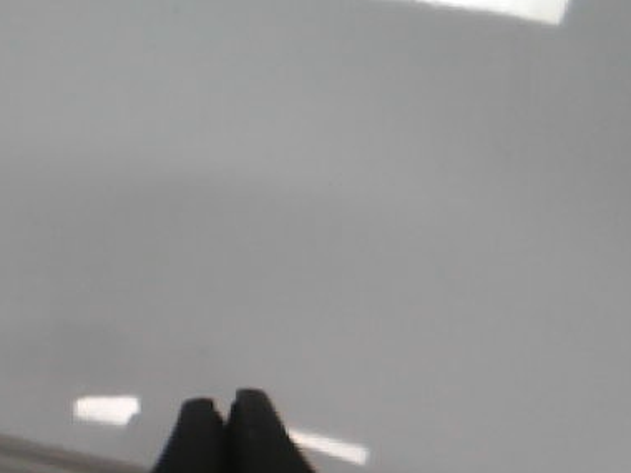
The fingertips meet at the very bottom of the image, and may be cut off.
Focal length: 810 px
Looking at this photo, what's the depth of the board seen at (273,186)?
approximately 16.6 cm
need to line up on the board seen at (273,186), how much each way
0.9 cm right, then 2.2 cm up
